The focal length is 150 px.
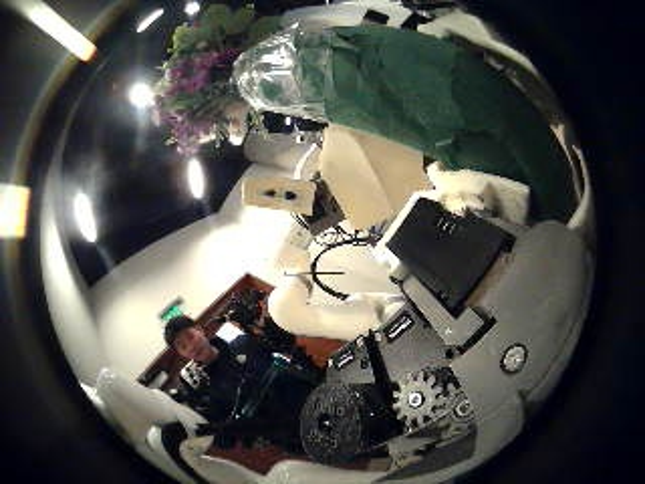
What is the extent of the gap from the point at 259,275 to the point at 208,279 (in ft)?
2.160

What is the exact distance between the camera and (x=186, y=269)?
164.3cm

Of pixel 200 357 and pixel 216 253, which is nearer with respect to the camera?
pixel 200 357

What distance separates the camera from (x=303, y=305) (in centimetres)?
39.9

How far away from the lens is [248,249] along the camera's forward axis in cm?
207.5

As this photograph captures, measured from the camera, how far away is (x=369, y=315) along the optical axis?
360 millimetres

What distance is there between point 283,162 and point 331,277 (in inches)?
80.83

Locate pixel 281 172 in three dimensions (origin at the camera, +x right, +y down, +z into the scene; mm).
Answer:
(-709, -1282, 2805)

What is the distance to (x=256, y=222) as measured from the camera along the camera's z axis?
7.903 ft

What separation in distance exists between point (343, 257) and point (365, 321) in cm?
192.4

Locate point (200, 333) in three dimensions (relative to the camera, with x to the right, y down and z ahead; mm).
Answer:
(-531, 433, 509)

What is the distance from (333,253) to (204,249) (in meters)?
1.943

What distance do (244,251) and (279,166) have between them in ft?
5.189

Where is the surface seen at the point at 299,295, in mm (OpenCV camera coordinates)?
(-51, 160, 414)

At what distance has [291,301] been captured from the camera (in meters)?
0.399

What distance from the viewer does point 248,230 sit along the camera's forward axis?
90.87 inches

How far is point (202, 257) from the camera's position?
1.846 metres

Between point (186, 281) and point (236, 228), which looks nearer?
point (186, 281)

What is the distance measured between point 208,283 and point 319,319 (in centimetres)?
183.6

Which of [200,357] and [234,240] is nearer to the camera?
[200,357]

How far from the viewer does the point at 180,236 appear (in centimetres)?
200.1

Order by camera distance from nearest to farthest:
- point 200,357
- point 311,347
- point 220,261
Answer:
point 200,357, point 311,347, point 220,261

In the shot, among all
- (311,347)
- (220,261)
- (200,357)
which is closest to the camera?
(200,357)
